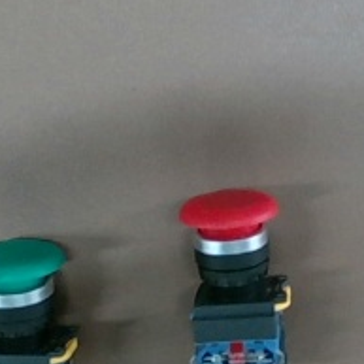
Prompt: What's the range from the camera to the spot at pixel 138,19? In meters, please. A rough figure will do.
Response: Maybe 0.30 m.

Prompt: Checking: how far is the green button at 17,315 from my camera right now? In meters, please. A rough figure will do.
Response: It's 0.30 m away.

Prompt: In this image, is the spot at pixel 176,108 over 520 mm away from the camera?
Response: no

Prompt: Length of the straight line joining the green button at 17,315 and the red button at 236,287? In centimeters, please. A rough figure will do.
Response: Just about 9 cm.

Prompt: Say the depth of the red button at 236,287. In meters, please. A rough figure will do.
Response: 0.30 m or so.

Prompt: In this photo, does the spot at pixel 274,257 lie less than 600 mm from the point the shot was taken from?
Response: yes

